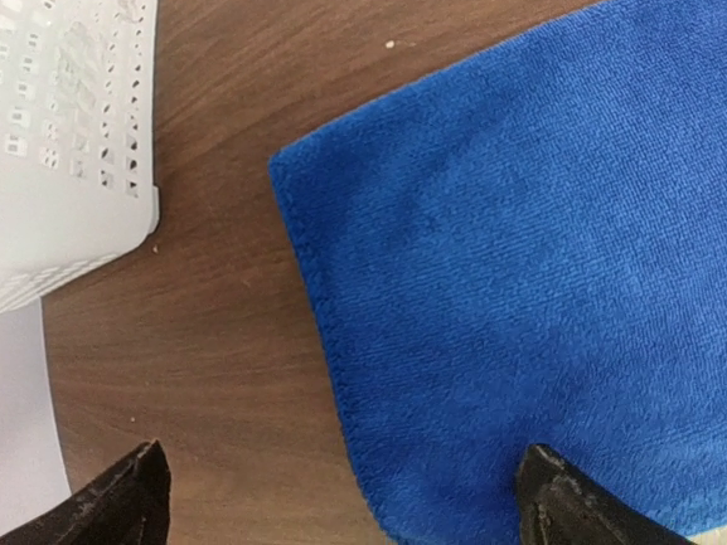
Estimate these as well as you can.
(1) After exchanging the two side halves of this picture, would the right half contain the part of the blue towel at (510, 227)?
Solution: no
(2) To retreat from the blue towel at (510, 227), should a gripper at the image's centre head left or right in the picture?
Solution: left
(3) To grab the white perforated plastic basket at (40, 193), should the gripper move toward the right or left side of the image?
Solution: left
